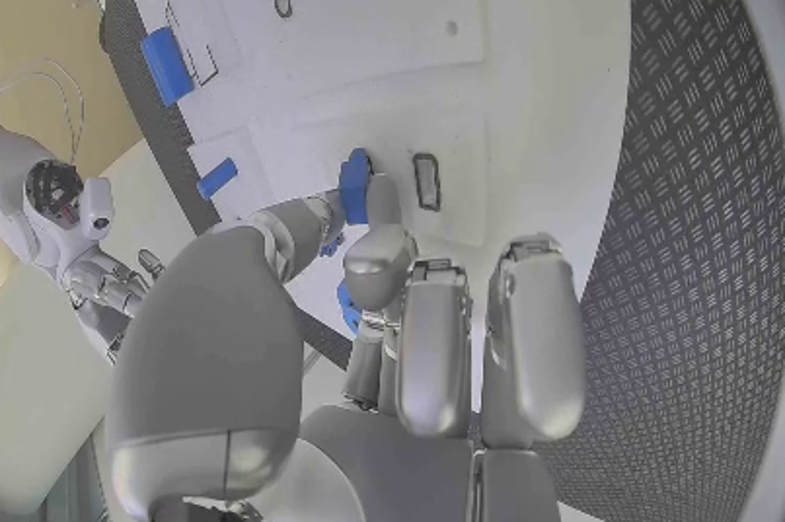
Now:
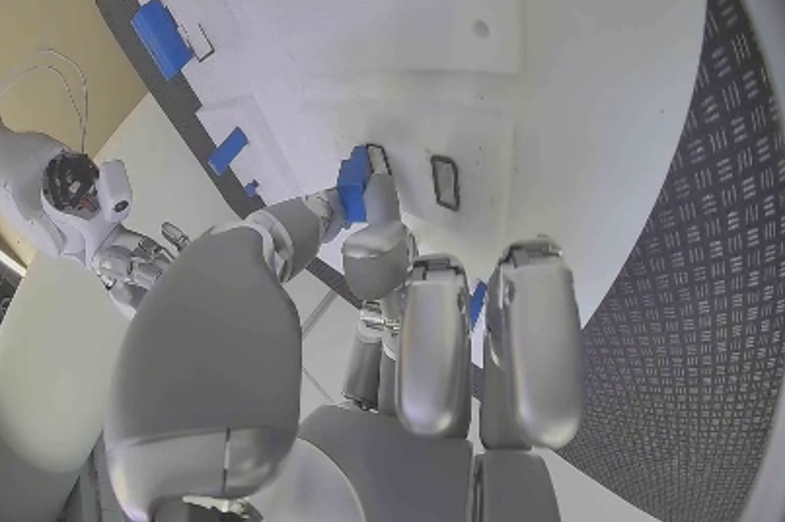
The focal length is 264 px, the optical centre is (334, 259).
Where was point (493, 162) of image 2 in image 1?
[469, 150]
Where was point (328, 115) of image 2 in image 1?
[318, 132]
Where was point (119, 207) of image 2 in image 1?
[99, 223]
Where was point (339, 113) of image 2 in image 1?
[329, 129]
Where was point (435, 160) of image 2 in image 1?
[417, 159]
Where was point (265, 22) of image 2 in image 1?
[268, 46]
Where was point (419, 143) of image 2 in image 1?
[402, 143]
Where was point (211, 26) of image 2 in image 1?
[217, 49]
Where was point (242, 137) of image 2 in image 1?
[232, 167]
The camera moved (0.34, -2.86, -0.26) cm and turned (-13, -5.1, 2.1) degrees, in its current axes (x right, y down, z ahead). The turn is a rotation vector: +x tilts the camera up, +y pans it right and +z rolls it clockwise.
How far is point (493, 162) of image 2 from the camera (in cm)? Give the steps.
Same point in image 1: (469, 150)
Lens distortion: too large to triangulate
Estimated depth ≈ 8.0 cm
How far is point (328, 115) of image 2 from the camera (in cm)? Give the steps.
Same point in image 1: (318, 132)
Lens distortion: too large to triangulate
Estimated depth ≈ 13.0 cm
